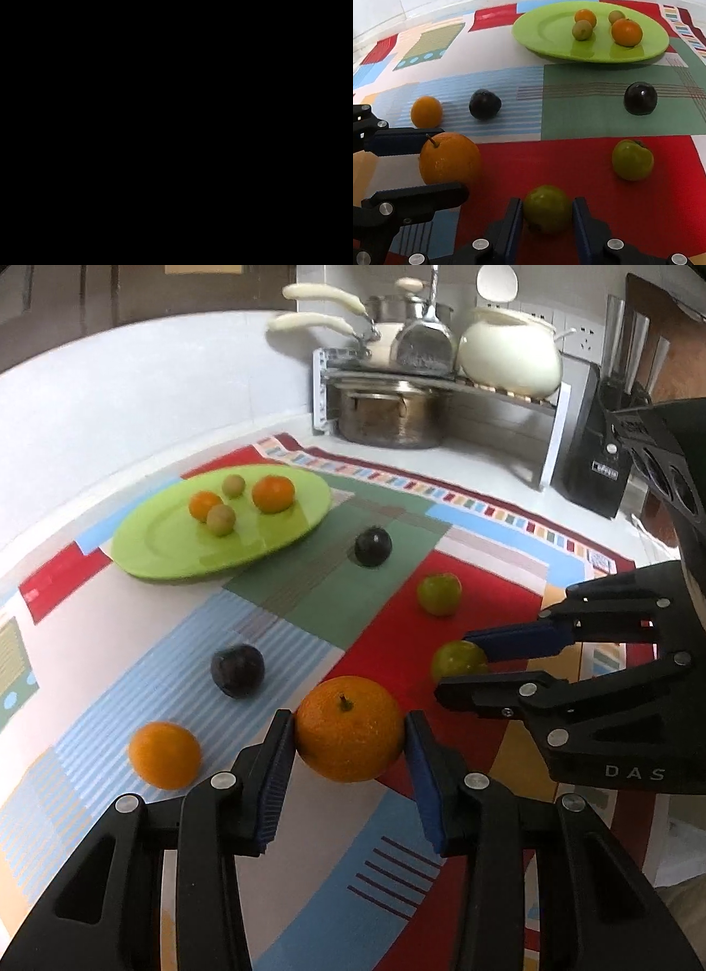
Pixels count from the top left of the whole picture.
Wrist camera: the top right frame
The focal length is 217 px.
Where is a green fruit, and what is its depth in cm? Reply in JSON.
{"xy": [546, 208], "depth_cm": 10.5}
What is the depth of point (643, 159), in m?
0.13
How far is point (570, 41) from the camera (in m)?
0.26
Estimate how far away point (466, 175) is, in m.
0.12
